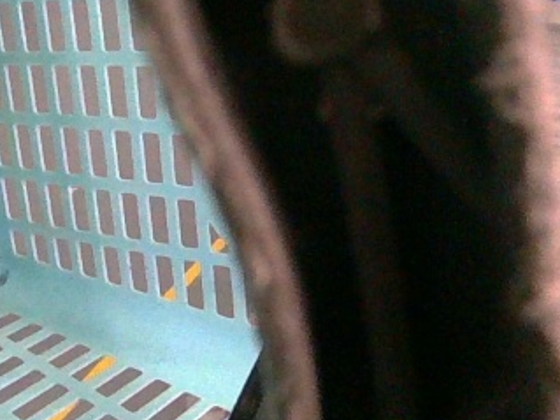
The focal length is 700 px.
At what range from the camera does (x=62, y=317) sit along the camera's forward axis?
30.3 centimetres

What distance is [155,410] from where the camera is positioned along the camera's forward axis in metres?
0.260

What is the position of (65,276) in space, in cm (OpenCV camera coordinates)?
(-9.6, 3.0, 30.9)

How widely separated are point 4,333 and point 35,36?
0.423ft

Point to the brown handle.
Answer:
(385, 229)

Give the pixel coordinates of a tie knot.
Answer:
(330, 9)

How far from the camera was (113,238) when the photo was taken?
11.68 inches

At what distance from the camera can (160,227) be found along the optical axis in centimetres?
28.2

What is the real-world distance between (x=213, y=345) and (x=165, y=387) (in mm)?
25

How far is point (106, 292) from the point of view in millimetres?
302

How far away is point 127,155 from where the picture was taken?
27.9 centimetres

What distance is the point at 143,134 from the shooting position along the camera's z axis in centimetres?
27.2

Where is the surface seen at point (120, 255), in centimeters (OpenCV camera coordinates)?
(-6.8, 1.9, 29.7)

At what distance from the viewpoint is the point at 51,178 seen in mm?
300
